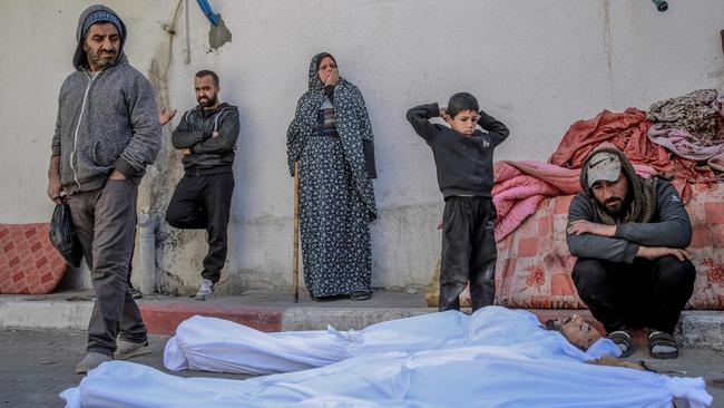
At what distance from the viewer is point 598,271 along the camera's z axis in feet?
13.4

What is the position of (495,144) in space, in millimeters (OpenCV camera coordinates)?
(844, -378, 4824)

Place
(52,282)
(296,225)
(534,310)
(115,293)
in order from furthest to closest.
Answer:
(52,282), (296,225), (534,310), (115,293)

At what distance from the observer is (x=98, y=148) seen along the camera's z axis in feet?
13.4

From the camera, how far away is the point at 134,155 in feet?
13.4

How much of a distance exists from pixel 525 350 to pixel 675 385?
20.7 inches

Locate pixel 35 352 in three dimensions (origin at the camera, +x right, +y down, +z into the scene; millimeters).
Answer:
(-2114, 962, 4922)

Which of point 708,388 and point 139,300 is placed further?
point 139,300

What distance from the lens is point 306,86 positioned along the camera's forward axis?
257 inches

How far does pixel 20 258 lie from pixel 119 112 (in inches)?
146

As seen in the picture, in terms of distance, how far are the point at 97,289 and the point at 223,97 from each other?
3.11 metres

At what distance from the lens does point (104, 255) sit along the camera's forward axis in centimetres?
401

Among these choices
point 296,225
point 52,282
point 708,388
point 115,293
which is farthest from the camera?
point 52,282

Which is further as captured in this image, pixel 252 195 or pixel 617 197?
pixel 252 195

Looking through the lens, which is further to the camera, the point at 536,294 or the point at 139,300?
the point at 139,300

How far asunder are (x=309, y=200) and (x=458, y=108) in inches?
66.6

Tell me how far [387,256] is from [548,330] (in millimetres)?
3008

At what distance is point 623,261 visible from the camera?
4.02 m

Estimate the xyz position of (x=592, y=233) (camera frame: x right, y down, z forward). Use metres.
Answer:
(1.24, 0.16, 4.11)

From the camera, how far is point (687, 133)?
507 cm

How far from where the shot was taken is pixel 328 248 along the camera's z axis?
5785 millimetres

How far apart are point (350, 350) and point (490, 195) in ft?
5.37

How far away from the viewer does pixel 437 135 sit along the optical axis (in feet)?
15.6
